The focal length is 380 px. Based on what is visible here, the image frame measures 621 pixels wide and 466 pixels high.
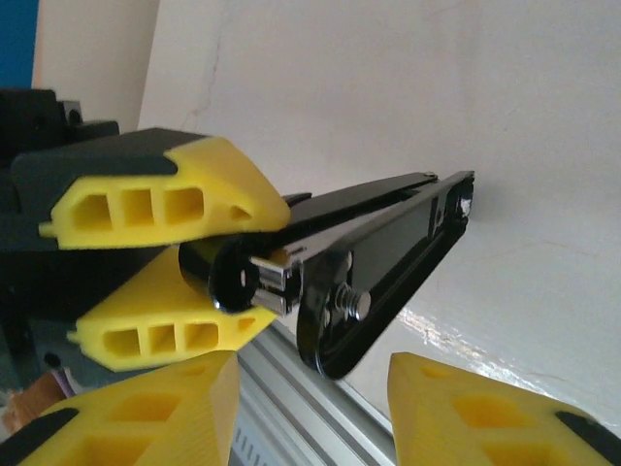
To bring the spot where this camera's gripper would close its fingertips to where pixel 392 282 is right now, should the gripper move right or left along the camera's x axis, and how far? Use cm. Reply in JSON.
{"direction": "right", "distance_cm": 2.5}

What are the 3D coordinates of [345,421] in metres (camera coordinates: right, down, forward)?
(0.027, 0.138, 0.277)

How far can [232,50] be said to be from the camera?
39.7cm

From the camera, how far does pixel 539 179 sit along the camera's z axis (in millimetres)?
190

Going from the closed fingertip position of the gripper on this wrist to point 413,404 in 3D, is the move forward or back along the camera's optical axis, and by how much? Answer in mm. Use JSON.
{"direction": "back", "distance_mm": 23}

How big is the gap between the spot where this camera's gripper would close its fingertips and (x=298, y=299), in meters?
0.02

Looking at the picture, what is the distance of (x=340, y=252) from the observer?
0.09m

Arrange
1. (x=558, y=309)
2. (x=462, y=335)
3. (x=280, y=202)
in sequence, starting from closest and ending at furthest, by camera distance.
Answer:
(x=280, y=202), (x=558, y=309), (x=462, y=335)

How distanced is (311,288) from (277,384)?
27.5cm

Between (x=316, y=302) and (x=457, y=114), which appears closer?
(x=316, y=302)

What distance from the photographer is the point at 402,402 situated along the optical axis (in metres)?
0.08

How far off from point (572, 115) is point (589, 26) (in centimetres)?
4.1

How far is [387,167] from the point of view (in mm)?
255

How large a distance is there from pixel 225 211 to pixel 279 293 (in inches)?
1.09

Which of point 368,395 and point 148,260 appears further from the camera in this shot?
point 368,395

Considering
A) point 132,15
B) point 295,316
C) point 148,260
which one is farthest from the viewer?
point 132,15

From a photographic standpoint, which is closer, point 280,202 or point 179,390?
point 179,390

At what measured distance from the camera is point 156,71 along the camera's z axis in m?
0.54

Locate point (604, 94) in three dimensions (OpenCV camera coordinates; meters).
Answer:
(0.135, -0.063, 0.172)

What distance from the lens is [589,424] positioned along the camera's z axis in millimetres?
60

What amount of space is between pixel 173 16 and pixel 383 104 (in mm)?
392

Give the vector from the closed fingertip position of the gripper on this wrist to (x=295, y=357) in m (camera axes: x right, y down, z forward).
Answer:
(-0.012, 0.070, 0.224)

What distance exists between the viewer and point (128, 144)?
0.11 meters

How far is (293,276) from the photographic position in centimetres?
10.4

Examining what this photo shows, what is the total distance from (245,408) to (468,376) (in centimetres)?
33.3

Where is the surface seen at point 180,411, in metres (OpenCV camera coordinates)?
(-0.021, 0.030, 0.064)

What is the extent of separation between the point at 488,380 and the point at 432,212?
80 millimetres
